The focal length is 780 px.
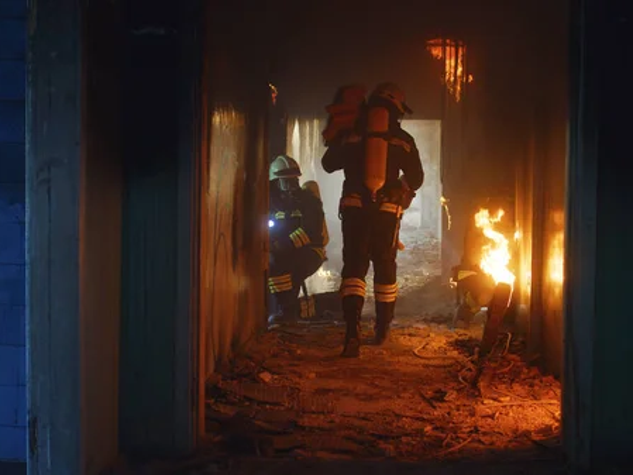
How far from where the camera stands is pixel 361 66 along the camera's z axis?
456 inches

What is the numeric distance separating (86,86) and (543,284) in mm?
4264

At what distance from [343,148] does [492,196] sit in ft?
5.45

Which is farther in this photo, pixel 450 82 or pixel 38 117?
pixel 450 82

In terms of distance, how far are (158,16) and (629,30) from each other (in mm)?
2332

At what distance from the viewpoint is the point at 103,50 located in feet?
12.3

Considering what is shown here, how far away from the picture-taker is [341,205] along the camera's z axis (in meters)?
7.45

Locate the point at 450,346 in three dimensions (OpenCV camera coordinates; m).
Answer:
(1.30, 1.05, 7.62)

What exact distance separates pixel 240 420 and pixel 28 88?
2393mm

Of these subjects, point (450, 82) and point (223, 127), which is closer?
point (223, 127)

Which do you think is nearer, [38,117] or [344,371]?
[38,117]

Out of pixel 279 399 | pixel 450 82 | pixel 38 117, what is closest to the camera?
pixel 38 117

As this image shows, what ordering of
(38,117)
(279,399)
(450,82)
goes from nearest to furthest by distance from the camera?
1. (38,117)
2. (279,399)
3. (450,82)

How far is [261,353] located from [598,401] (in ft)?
12.6

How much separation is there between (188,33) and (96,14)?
19.9 inches

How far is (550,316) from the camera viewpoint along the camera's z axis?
20.4ft

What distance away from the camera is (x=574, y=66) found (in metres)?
3.89

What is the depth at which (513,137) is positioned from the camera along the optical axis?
24.4ft

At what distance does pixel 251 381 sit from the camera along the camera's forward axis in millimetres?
6122

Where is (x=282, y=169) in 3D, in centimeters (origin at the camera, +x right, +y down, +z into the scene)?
(-40, -79, 920)

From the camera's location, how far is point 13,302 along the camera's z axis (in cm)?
406

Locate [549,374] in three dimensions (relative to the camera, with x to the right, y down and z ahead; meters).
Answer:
(1.86, 1.09, 6.26)

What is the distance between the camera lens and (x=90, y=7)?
3.60 m
